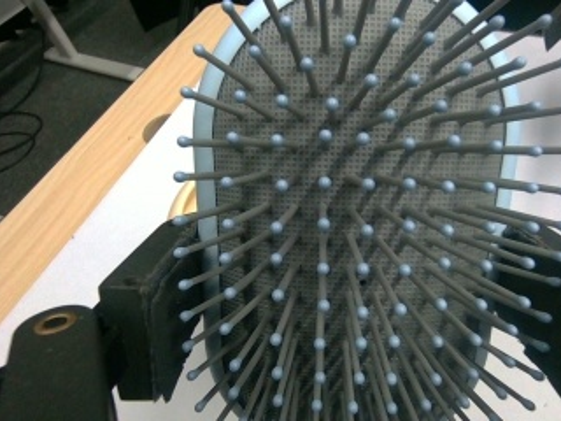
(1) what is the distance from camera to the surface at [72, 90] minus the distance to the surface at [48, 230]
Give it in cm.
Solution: 122.5 centimeters.
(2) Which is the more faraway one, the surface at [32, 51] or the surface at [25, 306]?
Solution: The surface at [32, 51].
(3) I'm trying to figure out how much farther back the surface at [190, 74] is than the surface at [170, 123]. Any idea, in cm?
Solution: 6.6 centimeters.
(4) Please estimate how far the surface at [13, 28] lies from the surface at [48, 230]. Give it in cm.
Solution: 195.9 centimeters.
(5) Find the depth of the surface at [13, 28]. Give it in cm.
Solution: 183.4 centimeters.
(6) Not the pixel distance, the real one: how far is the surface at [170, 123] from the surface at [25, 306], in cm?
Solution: 20.9 centimeters.
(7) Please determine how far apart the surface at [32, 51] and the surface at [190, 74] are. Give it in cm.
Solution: 172.0 centimeters.
